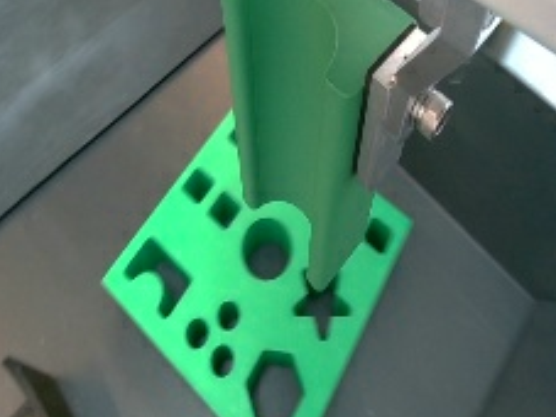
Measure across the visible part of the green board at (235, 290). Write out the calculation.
Actual span ≈ 23.6 cm
Opposite edges: (134, 237), (351, 351)
Apparent span = √((351 − 134)² + (351 − 237)²) = 245 px
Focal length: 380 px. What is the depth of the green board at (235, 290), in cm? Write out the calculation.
Depth = focal length × actual span / apparent span = 380 × 23.6 / 245 = 36.6 cm
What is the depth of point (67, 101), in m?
0.482
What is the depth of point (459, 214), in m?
0.460
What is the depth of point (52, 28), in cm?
47.2
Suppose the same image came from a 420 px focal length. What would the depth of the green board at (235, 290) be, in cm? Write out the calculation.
Depth = focal length × actual span / apparent span = 420 × 23.6 / 245 = 40.5 cm
